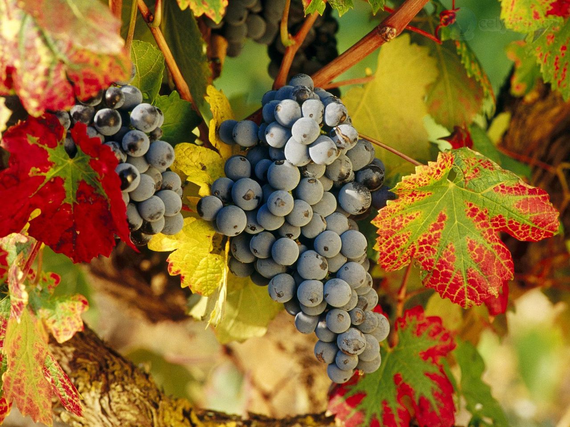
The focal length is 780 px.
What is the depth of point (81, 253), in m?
0.345
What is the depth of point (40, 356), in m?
0.374
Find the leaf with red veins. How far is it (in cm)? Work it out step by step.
Location: (461, 225)
Edges: (377, 242), (551, 206)
Apparent span = sqrt((551 - 377)**2 + (242 - 206)**2) = 178 px
Physical span ~ 8.9 cm
Distance = focal length * physical span / apparent span = 780 * 8.9 / 178 = 39.0 cm
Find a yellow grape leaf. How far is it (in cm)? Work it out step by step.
Location: (396, 101)
Edges: (392, 172), (403, 34)
Apparent span = sqrt((403 - 392)**2 + (172 - 34)**2) = 138 px
Physical span ~ 8.3 cm
Distance = focal length * physical span / apparent span = 780 * 8.3 / 138 = 46.9 cm
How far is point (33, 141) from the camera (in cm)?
33.1
